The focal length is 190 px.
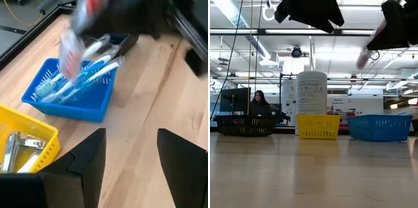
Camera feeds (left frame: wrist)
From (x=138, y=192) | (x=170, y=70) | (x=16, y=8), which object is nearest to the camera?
(x=138, y=192)

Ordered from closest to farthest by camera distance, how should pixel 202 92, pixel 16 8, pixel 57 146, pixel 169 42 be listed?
pixel 57 146, pixel 202 92, pixel 169 42, pixel 16 8

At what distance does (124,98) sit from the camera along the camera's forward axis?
0.375 meters

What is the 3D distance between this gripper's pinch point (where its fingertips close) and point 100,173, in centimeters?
3.1

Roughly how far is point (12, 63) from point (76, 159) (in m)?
0.505

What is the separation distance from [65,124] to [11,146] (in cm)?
9.6

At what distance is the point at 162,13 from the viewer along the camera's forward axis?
0.149m

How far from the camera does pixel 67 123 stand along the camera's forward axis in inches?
14.28

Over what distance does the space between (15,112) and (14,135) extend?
43 mm

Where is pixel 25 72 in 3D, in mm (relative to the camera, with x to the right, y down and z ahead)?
(-194, -79, 473)

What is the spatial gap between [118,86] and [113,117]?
0.076 meters

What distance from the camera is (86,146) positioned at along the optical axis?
0.081 metres

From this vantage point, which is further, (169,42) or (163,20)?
(169,42)

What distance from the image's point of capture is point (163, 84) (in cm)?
37.9

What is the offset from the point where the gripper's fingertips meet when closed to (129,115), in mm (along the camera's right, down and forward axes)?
(30, 2, 240)

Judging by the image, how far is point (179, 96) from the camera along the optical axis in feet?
1.168

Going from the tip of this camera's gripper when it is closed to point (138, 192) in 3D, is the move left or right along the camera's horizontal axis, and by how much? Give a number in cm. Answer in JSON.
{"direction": "right", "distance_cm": 3.3}

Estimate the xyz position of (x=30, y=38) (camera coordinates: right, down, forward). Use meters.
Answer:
(-0.209, -0.187, 0.546)

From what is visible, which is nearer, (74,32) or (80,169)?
(80,169)

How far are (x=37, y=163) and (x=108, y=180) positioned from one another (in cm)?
10.8

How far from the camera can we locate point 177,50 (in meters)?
0.431

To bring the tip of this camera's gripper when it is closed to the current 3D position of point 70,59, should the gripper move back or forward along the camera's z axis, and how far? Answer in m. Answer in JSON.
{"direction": "forward", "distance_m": 0.077}

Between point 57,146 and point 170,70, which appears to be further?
point 170,70

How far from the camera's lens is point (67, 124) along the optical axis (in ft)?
1.184

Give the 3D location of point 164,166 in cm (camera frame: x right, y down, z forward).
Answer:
(3.1, 3.1, 9.2)

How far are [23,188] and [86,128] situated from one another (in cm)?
31.5

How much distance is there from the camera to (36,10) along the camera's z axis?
2498 millimetres
